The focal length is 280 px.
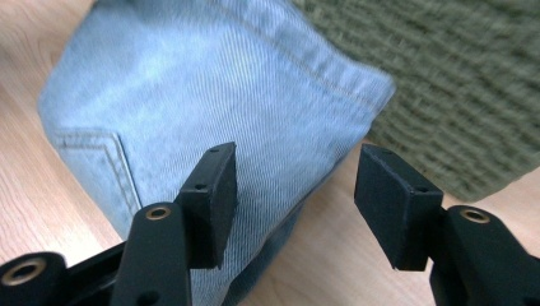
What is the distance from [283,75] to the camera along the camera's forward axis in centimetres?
14.3

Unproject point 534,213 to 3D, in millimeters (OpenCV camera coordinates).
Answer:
(171, 39, 178)

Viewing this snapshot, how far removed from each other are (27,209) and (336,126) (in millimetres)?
196

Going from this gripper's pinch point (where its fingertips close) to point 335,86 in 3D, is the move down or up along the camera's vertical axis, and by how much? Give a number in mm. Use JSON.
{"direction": "up", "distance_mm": 40}

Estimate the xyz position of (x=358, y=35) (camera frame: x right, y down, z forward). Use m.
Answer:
(0.050, -0.067, 0.156)

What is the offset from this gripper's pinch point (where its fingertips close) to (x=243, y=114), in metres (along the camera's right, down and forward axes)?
(-0.021, -0.025, 0.018)

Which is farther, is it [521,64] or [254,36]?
[254,36]

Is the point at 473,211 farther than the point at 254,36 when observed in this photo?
No

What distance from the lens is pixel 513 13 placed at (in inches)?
4.11

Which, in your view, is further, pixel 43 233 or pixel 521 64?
pixel 43 233

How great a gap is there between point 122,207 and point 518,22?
0.178 metres

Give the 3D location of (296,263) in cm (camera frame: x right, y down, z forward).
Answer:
(1.5, 6.4, 16.0)

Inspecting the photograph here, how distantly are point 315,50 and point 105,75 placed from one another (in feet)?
0.399

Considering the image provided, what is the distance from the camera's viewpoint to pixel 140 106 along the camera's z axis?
0.151 m

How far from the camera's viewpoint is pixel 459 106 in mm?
140

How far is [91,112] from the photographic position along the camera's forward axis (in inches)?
6.10

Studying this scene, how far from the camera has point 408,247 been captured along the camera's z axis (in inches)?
2.90

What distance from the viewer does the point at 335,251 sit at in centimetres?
16.4

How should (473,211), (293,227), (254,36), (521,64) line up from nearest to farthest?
(473,211) → (521,64) → (254,36) → (293,227)

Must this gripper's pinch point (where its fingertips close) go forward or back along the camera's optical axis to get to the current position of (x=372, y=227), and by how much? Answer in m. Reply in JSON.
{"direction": "back", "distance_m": 0.023}

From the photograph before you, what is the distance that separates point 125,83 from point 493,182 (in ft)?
0.706

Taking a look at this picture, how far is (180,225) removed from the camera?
0.064 meters

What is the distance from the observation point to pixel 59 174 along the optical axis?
0.617 feet

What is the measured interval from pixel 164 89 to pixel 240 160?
6.3 centimetres

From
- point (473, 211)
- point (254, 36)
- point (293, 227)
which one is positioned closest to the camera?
point (473, 211)

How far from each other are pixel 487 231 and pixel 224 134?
0.100 m

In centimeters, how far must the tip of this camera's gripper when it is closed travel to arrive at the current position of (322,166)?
2.5
